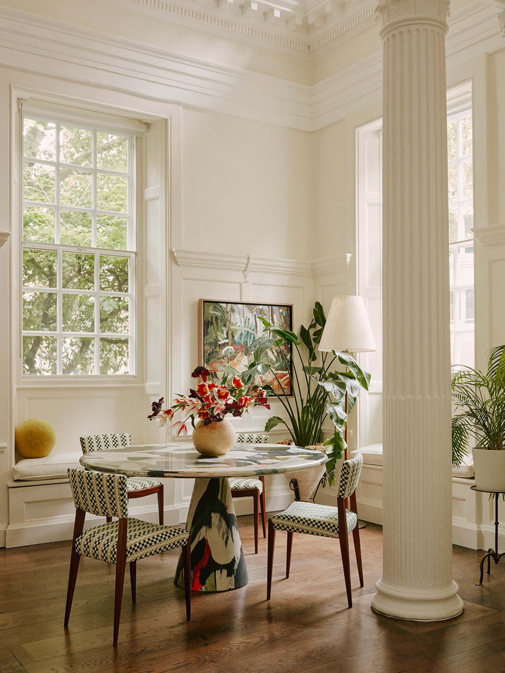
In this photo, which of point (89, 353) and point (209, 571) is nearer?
point (209, 571)

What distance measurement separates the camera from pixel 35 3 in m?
5.16

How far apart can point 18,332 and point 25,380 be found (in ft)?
1.33

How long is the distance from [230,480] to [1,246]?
2.54 metres

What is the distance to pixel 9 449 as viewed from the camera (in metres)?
4.93

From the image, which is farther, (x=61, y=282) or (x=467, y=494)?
(x=61, y=282)

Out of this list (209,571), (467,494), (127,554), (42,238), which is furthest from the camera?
(42,238)

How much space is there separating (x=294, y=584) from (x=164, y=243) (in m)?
3.17

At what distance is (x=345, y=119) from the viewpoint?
244 inches

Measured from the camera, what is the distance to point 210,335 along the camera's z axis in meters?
5.91

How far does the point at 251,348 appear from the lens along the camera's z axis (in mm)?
6125

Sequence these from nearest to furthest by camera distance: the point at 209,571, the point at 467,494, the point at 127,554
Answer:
the point at 127,554
the point at 209,571
the point at 467,494

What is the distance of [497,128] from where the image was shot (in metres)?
4.77

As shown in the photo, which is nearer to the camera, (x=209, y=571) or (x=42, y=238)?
(x=209, y=571)

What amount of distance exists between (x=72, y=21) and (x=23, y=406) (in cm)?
326

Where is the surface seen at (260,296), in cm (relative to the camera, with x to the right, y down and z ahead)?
(8, -40, 628)

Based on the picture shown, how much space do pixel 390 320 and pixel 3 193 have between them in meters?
3.29

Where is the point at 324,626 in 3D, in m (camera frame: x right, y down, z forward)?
(0.37, 1.49, 3.26)

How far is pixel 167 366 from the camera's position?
223 inches

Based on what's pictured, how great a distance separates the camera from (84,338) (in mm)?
5723

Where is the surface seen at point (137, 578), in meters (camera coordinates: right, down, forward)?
(-0.74, 1.55, 4.06)

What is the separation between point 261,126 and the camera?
6328 mm

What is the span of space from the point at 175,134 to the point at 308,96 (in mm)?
1638
